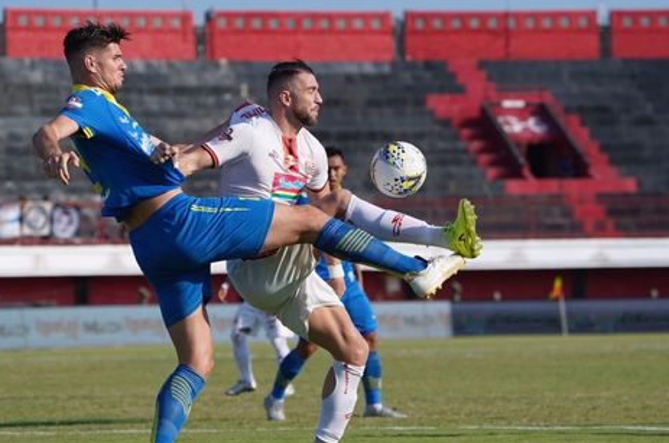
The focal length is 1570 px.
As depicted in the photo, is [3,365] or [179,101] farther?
[179,101]

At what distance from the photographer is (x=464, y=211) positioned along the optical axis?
30.1 ft

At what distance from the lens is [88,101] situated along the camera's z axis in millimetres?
8747

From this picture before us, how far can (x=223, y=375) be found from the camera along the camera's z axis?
78.4 feet

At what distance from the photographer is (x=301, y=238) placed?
884 cm

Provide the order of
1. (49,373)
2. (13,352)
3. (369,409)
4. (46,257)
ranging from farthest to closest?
(46,257) → (13,352) → (49,373) → (369,409)

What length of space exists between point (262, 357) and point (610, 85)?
25495 mm

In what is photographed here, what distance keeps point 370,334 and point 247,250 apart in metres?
6.98

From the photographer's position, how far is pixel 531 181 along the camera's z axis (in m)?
46.2

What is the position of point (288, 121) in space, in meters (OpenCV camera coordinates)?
(-0.28, -0.60, 9.43)

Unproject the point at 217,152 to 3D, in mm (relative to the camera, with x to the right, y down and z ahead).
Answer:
(-671, -398, 9007)

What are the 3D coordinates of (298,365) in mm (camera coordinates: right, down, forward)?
(-340, 1357, 14811)

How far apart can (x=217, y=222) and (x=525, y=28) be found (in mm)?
46125

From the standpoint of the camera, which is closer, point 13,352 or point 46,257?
point 13,352

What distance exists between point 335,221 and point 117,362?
18921 mm

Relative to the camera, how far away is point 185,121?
47158 millimetres

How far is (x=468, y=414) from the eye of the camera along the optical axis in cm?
1489

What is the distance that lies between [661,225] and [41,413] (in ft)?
98.7

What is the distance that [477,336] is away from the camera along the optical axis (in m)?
37.3

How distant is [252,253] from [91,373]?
1597 cm

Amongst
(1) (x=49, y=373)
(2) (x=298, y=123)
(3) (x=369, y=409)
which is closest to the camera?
(2) (x=298, y=123)

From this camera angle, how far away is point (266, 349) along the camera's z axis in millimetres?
32860

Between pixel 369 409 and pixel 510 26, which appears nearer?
pixel 369 409
